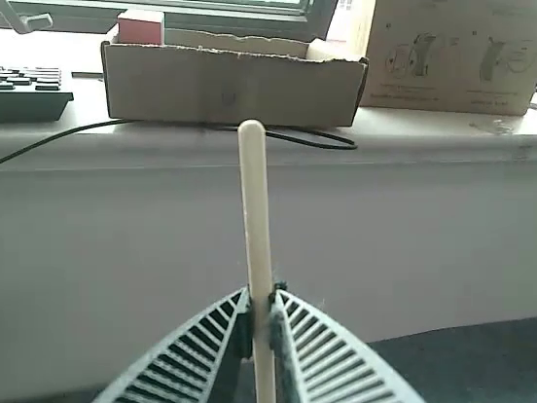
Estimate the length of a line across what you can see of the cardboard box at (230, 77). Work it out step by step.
Actual span ≈ 17.1 cm
Endpoints: (104, 71), (362, 85)
Span in pixels = sqrt((362 - 104)^2 + (85 - 71)^2) = 258 px
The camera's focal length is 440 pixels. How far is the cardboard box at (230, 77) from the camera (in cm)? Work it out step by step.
Distance from the camera = focal length * actual span / span in pixels = 440 * 17.1 / 258 = 29.2 cm
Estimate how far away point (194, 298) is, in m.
0.429
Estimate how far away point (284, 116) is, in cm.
31.7
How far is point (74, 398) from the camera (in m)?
0.436
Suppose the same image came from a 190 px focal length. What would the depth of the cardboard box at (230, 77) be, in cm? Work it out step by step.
Distance from the camera = focal length * actual span / span in pixels = 190 * 17.1 / 258 = 12.6 cm
